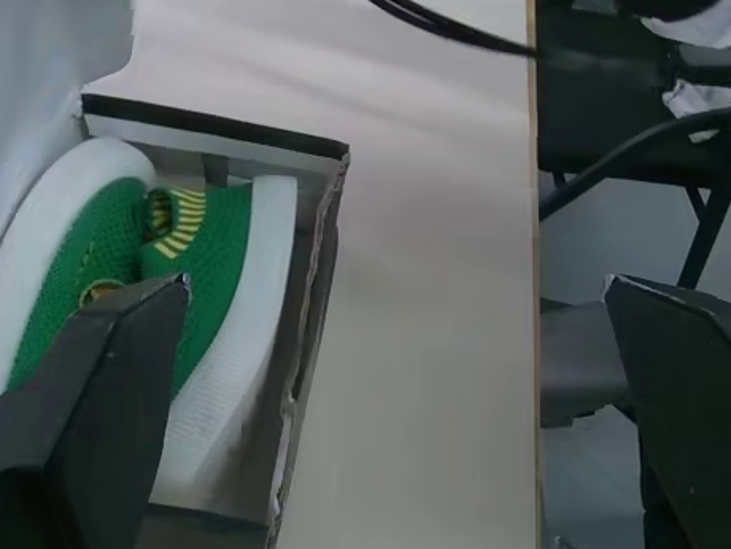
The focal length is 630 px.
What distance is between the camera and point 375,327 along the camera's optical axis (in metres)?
0.309

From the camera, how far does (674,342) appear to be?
0.084 m

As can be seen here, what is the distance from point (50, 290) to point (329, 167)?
130 millimetres

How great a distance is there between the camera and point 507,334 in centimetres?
32.0

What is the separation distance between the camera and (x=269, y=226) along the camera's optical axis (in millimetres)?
263

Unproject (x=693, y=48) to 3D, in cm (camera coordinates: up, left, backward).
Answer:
(31.9, -46.1, -88.2)

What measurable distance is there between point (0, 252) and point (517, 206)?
0.270 meters

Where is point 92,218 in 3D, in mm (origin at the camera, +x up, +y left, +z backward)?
(23, 110, -248)

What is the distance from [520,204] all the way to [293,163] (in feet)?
0.492

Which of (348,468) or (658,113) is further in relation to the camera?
(658,113)

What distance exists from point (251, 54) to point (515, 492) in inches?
11.63

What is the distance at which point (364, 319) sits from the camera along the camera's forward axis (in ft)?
1.016

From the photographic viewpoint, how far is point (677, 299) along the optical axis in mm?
82

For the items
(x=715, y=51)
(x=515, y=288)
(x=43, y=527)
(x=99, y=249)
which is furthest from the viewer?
(x=715, y=51)

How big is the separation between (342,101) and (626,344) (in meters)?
0.322

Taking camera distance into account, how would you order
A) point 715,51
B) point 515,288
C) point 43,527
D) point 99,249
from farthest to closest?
point 715,51, point 515,288, point 99,249, point 43,527

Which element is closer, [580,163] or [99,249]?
[99,249]

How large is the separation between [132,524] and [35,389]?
0.075 ft

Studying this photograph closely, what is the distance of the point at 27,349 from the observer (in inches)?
8.35

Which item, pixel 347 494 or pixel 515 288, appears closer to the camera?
pixel 347 494

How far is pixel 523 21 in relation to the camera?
462 millimetres

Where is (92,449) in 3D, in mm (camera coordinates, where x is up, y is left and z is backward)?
(-18, 29, -65)

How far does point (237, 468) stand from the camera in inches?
8.55
